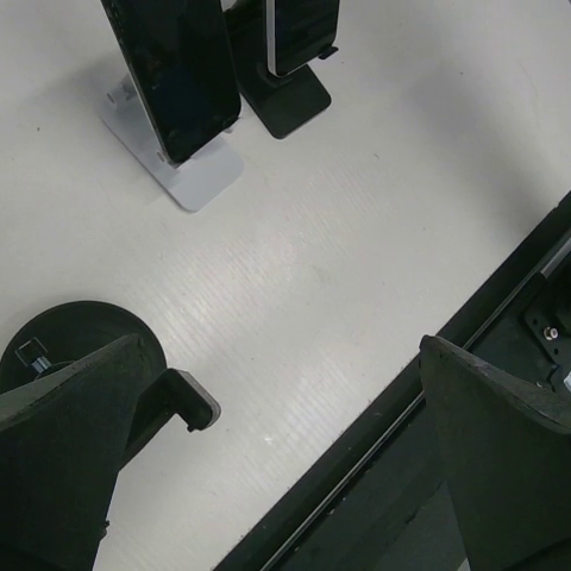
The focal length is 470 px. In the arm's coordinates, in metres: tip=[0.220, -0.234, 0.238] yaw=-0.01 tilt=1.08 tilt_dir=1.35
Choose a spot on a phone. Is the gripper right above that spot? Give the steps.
Phone: pixel (173, 41)
Spot straight below the gripper: (177, 358)
Offset right in the image ≈ -0.027 m
Offset up in the image ≈ 0.182 m
Image right, in the arm's axes = (cos(yaw), sin(yaw)) = (cos(-0.01), sin(-0.01)) = (1.000, -0.010)
Image up, in the arm's axes = (-sin(yaw), cos(yaw)) = (0.010, 1.000)
Move = offset right × image right + offset up × image up = -0.027 × (1.000, -0.010) + 0.182 × (0.010, 1.000) = (-0.025, 0.182) m
Target = tip + move = (0.220, -0.234) + (-0.025, 0.182) = (0.195, -0.052) m
Length of the move = √((-0.025)² + 0.182²) = 0.184 m
Lined up (within 0.02 m)? 0.184 ≥ 0.02, so no
